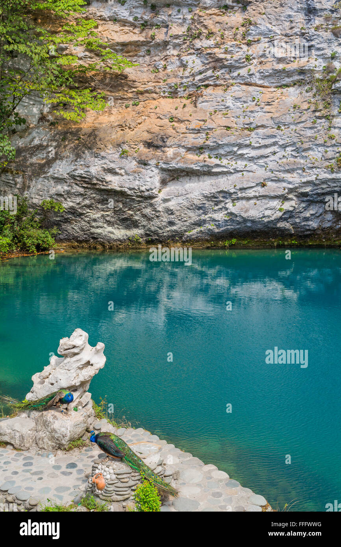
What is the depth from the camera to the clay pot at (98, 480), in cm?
555.1
